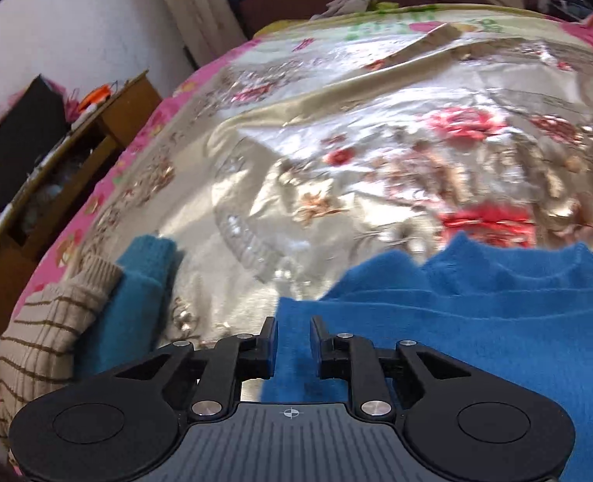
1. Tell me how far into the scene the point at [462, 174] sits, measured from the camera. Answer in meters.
0.240 m
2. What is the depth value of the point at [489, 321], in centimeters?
14.9 cm
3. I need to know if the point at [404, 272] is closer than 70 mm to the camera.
nope
